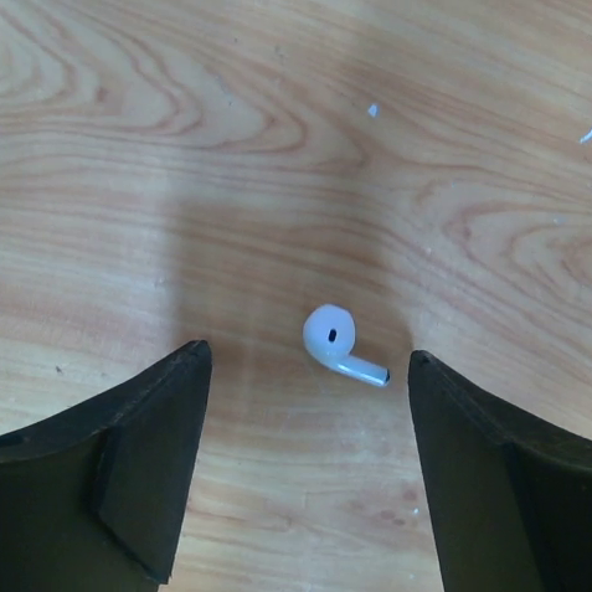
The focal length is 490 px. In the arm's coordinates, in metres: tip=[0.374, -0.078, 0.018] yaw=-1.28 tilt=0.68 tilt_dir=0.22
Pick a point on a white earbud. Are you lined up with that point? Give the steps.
White earbud: at (329, 330)
Going straight down, the gripper lands at: (305, 354)
Offset right in the image ≈ 0.006 m
Offset up in the image ≈ 0.011 m
Image right, in the arm's axes = (cos(yaw), sin(yaw)) = (cos(-1.28), sin(-1.28)) = (0.287, -0.958)
Image up, in the arm's axes = (-sin(yaw), cos(yaw)) = (0.958, 0.287)
Move = offset right × image right + offset up × image up = 0.006 × (0.287, -0.958) + 0.011 × (0.958, 0.287) = (0.012, -0.003) m
Target = tip + move = (0.374, -0.078) + (0.012, -0.003) = (0.386, -0.081) m
Distance to move = √(0.012² + (-0.003)²) = 0.012 m
Lined up (within 0.02 m)? 0.012 < 0.02, so yes
